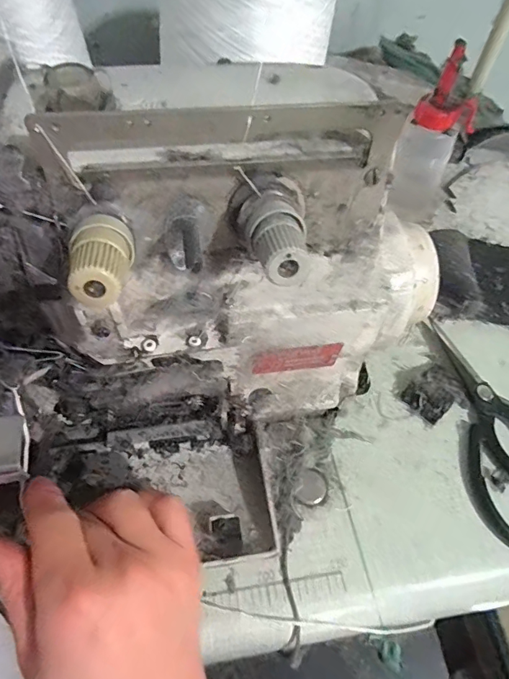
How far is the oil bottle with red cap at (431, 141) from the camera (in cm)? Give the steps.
Edges: (465, 42), (396, 216)
Actual size ≈ 16.0 cm
Apparent size = √((465 - 396)² + (216 - 42)²) = 187 px
Focal length ≈ 450 px
Depth = focal length · actual size / apparent size = 450 · 16.0 / 187 = 38.5 cm
